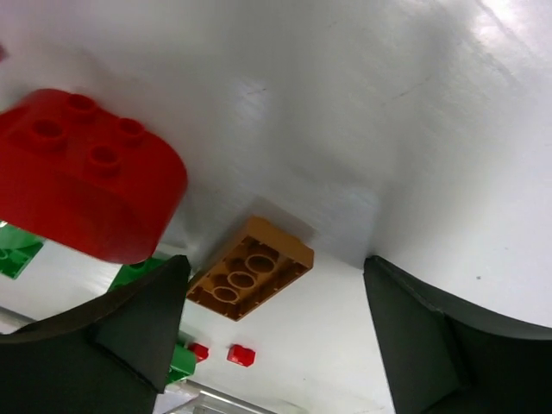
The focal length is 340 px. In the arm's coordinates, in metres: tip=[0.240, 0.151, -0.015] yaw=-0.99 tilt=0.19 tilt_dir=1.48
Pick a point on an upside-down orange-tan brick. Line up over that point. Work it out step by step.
Upside-down orange-tan brick: at (249, 281)
Spot straight below the gripper: (275, 260)
Error right in the image ≈ -0.011 m
Error up in the image ≈ -0.010 m
Image right, in the arm's axes = (cos(yaw), sin(yaw)) = (cos(-0.99), sin(-0.99)) = (0.549, -0.836)
Image up, in the arm's axes = (-sin(yaw), cos(yaw)) = (0.836, 0.549)
Move = error right × image right + error up × image up = -0.011 × (0.549, -0.836) + (-0.010) × (0.836, 0.549) = (-0.014, 0.004) m
New position = tip + move = (0.240, 0.151) + (-0.014, 0.004) = (0.226, 0.155) m
Length of the move = √((-0.014)² + 0.004²) = 0.015 m
Lined up to begin with (within 0.02 m)? 0.015 < 0.02, so yes
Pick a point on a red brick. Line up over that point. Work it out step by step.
Red brick: at (86, 178)
Spot straight below the gripper: (275, 260)
Error right in the image ≈ -0.048 m
Error up in the image ≈ 0.059 m
Image right, in the arm's axes = (cos(yaw), sin(yaw)) = (cos(-0.99), sin(-0.99)) = (0.549, -0.836)
Image up, in the arm's axes = (-sin(yaw), cos(yaw)) = (0.836, 0.549)
Move = error right × image right + error up × image up = -0.048 × (0.549, -0.836) + 0.059 × (0.836, 0.549) = (0.023, 0.073) m
New position = tip + move = (0.240, 0.151) + (0.023, 0.073) = (0.263, 0.224) m
Length of the move = √(0.023² + 0.073²) = 0.077 m
Lined up to begin with (within 0.02 m)? 0.077 ≥ 0.02, so no
